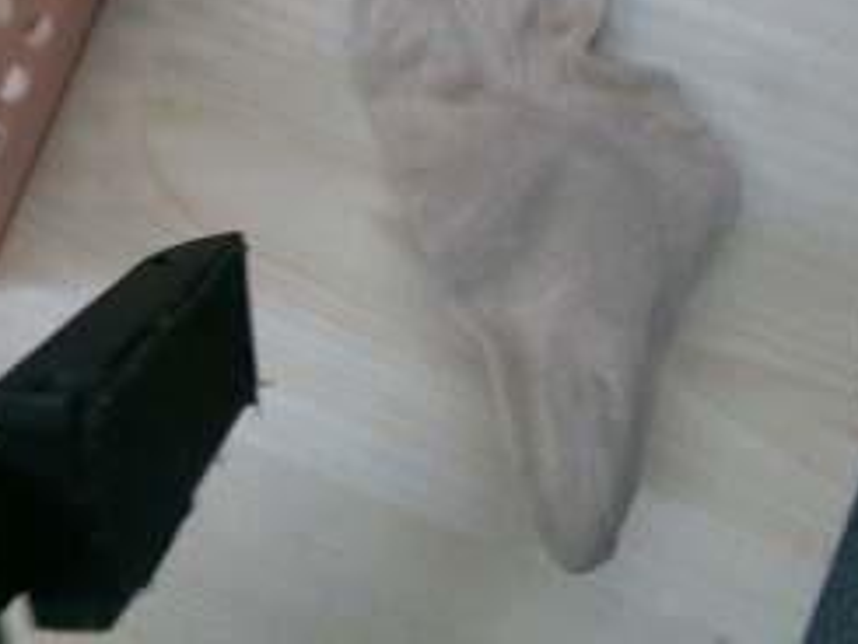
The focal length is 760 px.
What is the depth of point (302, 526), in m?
0.203
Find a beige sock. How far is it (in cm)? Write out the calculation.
Location: (544, 225)
Edges: (436, 278), (726, 154)
Size in pixels = √((726 - 436)² + (278 - 154)²) = 315 px
Physical size ≈ 8.4 cm
Depth = focal length · physical size / size in pixels = 760 · 8.4 / 315 = 20.3 cm
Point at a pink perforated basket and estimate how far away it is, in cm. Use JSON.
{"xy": [19, 29], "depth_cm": 18.0}
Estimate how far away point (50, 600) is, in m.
0.064
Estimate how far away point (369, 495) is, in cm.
20.2
